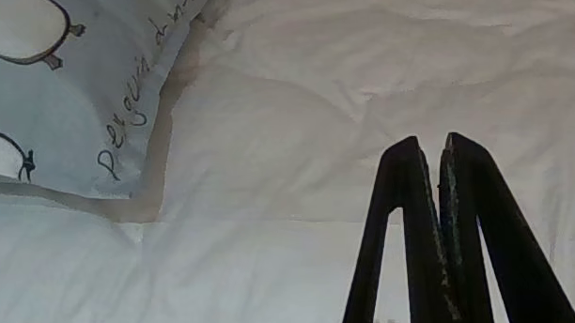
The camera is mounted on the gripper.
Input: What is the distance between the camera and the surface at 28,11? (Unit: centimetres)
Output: That's 47.1 centimetres.
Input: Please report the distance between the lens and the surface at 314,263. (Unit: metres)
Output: Approximately 0.421 metres.
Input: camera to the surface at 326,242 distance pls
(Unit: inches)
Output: It's 17.0 inches away.
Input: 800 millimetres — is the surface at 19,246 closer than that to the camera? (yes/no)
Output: Yes
